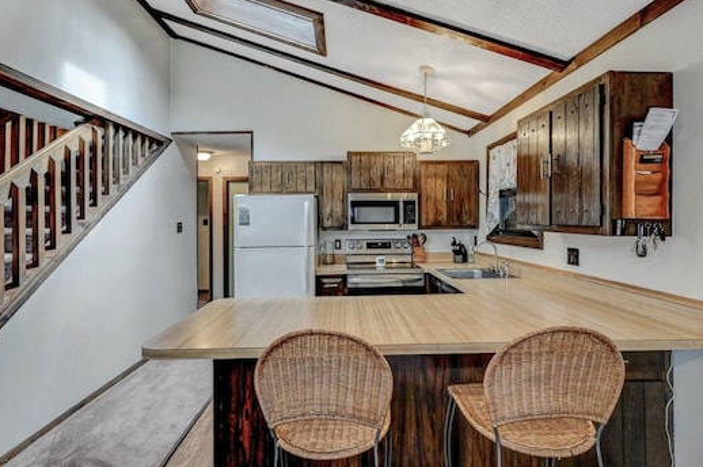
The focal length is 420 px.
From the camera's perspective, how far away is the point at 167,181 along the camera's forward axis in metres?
4.62

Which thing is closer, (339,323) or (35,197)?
(339,323)

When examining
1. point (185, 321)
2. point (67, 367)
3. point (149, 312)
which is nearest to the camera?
point (185, 321)

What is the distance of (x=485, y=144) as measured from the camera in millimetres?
4259

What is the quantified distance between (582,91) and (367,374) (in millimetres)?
1692

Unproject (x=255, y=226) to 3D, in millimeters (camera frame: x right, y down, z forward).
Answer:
(-943, -78, 4105)

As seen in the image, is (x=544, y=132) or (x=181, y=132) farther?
(x=181, y=132)

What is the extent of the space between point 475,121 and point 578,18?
219 cm

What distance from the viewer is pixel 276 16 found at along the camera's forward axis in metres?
3.42

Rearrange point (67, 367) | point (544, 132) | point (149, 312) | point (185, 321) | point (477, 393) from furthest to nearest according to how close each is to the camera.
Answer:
point (149, 312)
point (67, 367)
point (544, 132)
point (185, 321)
point (477, 393)

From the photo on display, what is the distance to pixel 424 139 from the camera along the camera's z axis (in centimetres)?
318

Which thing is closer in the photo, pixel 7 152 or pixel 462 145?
pixel 7 152

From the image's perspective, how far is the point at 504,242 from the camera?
12.3 feet

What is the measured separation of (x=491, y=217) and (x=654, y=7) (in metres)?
2.38

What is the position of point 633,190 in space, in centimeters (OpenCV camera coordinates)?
(121, -18, 178)

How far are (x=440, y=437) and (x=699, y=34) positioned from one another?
78.2 inches

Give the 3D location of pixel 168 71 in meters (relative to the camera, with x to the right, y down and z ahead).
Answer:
(-2.09, -1.86, 4.70)

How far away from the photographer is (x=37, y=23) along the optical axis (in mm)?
2643

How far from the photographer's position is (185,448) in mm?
2505

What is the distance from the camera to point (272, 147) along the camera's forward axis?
4.80 m

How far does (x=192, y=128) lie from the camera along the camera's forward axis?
4.76 meters

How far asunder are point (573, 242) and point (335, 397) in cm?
205

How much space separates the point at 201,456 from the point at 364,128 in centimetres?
358
